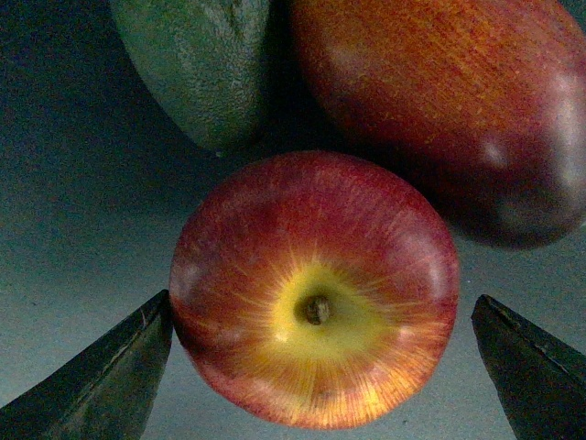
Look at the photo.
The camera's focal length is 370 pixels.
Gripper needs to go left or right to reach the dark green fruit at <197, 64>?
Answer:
left
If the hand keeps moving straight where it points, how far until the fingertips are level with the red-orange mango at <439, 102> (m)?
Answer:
0.016 m
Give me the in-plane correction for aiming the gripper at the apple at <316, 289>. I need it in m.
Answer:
left 0.002 m; up 0.015 m
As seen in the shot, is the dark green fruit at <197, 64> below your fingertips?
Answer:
no
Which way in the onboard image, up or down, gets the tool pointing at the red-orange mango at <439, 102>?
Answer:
up
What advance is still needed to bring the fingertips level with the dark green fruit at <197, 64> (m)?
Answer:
0.030 m
